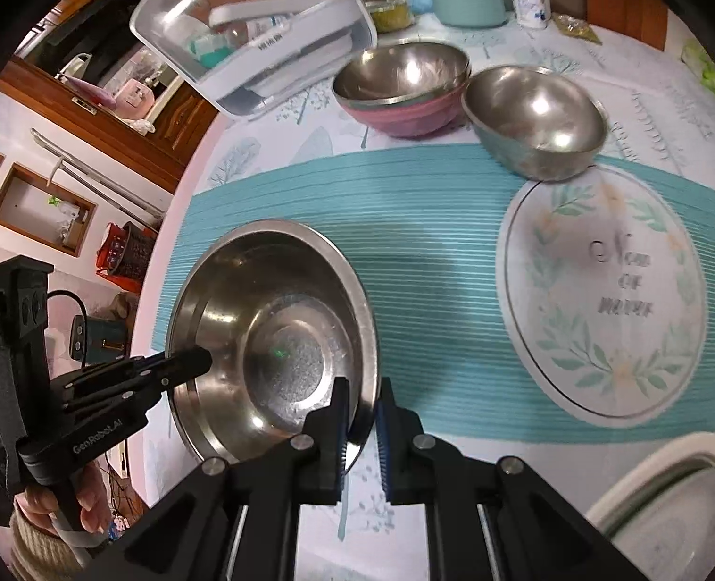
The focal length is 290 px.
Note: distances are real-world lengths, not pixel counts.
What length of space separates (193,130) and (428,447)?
4.896 feet

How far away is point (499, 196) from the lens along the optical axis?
19.0 centimetres

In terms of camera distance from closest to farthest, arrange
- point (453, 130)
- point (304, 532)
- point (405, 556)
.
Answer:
point (405, 556) < point (304, 532) < point (453, 130)

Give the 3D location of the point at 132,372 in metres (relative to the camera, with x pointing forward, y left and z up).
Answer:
(0.144, 0.151, -0.052)

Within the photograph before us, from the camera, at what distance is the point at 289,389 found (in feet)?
0.549

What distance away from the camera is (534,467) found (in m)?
0.129

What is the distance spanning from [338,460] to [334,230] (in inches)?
7.59

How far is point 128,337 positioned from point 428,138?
4.743ft

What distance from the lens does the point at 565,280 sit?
0.511 ft

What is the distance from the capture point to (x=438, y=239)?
0.654 ft

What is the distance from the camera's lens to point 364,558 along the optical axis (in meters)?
0.146

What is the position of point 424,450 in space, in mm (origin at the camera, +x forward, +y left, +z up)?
(71, -19, -45)

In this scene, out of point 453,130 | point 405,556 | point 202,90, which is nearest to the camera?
point 405,556

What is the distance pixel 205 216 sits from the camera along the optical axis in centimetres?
33.0

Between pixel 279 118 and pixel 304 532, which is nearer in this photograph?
pixel 304 532

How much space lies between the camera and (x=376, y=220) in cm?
22.4

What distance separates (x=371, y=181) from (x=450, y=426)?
0.660 feet

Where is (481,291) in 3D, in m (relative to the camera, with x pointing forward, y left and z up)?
(0.177, -0.081, 0.000)

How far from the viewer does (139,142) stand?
76.4 cm

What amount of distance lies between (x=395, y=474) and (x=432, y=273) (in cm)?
14.8

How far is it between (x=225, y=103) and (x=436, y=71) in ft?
0.947

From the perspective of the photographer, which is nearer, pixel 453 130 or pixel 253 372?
pixel 253 372

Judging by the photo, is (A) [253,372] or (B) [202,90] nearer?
(A) [253,372]
